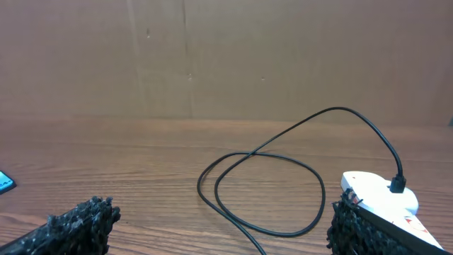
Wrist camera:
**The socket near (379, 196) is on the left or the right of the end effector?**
right

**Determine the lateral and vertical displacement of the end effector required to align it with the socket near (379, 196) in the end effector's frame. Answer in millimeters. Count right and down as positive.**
(191, 126)

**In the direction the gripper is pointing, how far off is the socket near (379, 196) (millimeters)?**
151

